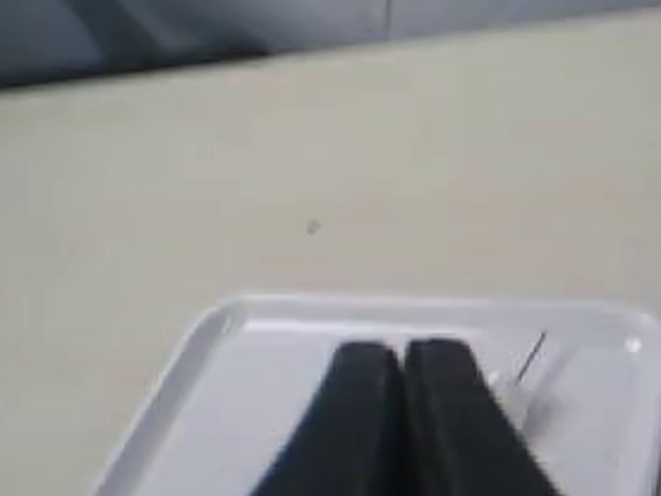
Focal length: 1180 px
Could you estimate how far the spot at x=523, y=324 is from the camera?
approx. 53.8 centimeters
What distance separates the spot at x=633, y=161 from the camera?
approx. 59.4 centimeters
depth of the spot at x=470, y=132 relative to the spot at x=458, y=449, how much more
approx. 57.4 centimeters
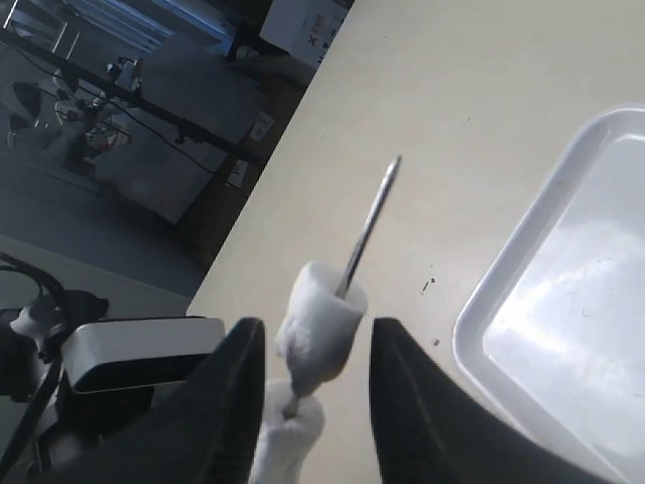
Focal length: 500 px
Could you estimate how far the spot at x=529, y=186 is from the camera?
approx. 34.3 centimeters
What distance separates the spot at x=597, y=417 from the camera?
approx. 24.3 centimeters
